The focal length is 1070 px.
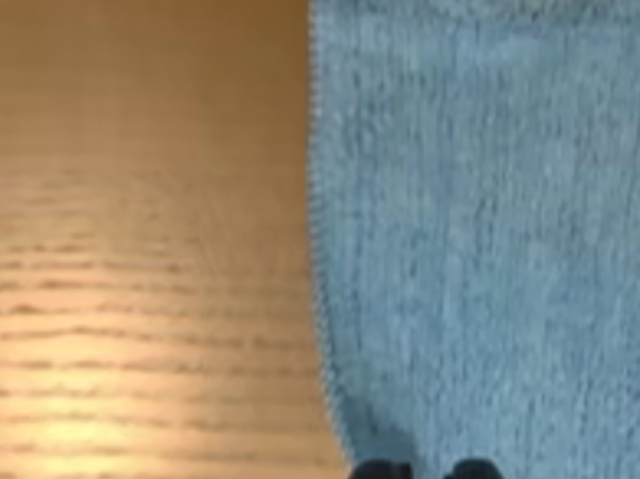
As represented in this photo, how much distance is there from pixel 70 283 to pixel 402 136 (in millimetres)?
84

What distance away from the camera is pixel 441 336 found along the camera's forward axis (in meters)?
0.262

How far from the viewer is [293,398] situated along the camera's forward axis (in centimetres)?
26.5

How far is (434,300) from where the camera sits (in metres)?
0.259

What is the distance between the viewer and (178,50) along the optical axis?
0.240 meters

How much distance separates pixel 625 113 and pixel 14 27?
14.1cm

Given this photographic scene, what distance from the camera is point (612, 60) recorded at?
24.4 cm

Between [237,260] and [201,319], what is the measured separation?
0.017 m

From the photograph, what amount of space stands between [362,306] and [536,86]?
0.067m

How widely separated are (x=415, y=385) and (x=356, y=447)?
21 mm

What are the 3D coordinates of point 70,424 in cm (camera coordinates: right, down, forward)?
(-5.8, 4.3, 26.5)

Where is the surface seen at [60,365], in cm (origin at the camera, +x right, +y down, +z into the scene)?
(-6.0, 2.9, 26.1)

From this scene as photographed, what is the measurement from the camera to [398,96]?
0.244 meters

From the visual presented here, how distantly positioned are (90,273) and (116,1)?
0.063 meters

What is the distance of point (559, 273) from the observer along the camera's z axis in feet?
0.848

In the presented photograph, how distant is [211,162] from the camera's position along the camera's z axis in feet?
0.813

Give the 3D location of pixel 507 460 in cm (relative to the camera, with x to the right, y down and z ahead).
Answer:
(4.8, 5.5, 27.2)

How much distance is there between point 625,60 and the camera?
24.4 cm
